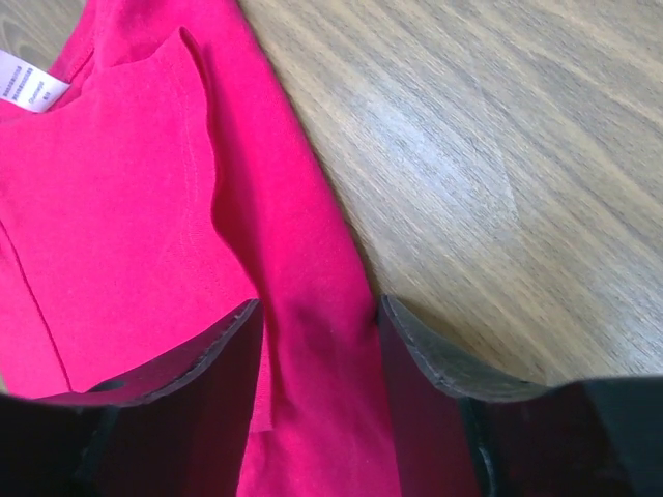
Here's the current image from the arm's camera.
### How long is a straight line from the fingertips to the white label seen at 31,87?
0.196m.

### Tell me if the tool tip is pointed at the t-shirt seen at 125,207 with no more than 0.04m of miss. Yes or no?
No.

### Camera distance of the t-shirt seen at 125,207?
0.199m.

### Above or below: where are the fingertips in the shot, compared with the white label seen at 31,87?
Below.

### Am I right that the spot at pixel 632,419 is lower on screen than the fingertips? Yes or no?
Yes.

